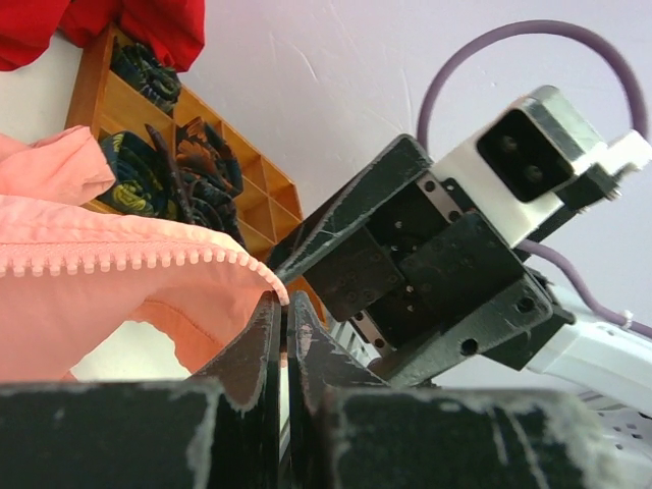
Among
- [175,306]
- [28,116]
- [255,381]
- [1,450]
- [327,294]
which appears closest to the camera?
[1,450]

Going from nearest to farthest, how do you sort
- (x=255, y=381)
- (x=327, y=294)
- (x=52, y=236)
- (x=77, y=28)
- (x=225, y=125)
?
(x=255, y=381) < (x=52, y=236) < (x=327, y=294) < (x=77, y=28) < (x=225, y=125)

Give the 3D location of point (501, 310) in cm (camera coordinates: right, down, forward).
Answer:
(8.2, 3.1, 21.4)

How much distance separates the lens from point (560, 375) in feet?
1.15

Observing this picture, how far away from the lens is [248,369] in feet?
0.27

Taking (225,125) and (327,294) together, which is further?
(225,125)

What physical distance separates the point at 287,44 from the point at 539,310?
1.878 ft

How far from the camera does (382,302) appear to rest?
0.864 feet

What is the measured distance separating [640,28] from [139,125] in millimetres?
609

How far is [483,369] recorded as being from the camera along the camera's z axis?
73.3cm

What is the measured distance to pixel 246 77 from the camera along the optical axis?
0.68 meters

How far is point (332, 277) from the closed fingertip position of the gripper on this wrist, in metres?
0.11

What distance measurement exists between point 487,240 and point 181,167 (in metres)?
0.32

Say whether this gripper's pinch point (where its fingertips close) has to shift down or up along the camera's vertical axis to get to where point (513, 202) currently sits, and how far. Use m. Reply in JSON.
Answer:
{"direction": "up", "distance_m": 0.041}

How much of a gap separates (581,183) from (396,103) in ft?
1.55

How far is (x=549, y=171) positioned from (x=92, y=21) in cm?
44.2

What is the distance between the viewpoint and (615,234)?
63.8 cm

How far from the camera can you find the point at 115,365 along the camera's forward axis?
317mm

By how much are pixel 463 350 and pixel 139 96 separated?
15.25 inches

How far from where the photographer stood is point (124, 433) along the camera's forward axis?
0.03 m

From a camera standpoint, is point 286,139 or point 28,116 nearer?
point 28,116

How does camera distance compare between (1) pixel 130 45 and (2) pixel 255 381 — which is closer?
(2) pixel 255 381

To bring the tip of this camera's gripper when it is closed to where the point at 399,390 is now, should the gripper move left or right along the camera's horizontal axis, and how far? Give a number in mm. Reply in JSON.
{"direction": "right", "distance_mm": 19}

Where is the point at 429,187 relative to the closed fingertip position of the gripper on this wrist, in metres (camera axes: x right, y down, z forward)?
(0.067, -0.048, 0.085)

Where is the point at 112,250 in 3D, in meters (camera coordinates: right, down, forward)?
(-0.057, 0.001, 0.113)

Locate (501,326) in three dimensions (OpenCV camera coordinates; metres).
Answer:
(0.082, 0.039, 0.214)

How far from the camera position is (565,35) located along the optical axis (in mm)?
579
